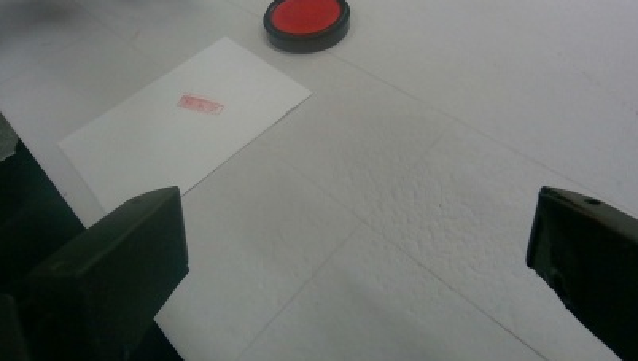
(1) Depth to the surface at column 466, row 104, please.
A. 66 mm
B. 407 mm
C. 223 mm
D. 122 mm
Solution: C
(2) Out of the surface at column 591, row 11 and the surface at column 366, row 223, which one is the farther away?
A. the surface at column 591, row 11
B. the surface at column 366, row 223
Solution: A
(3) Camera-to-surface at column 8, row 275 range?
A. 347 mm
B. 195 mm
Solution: B
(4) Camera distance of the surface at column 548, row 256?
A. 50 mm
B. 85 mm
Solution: B
